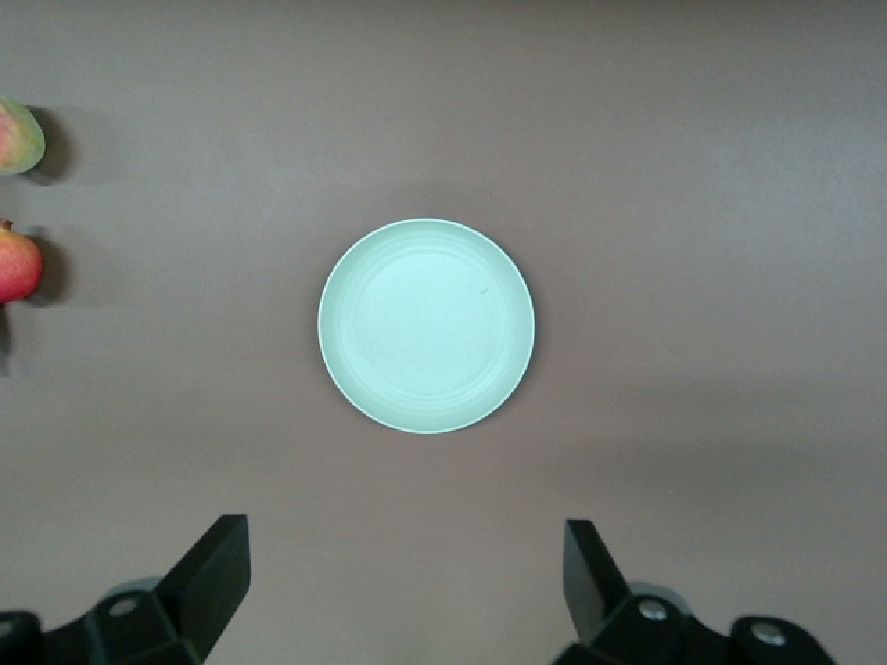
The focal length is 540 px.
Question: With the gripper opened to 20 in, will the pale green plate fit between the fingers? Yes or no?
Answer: yes

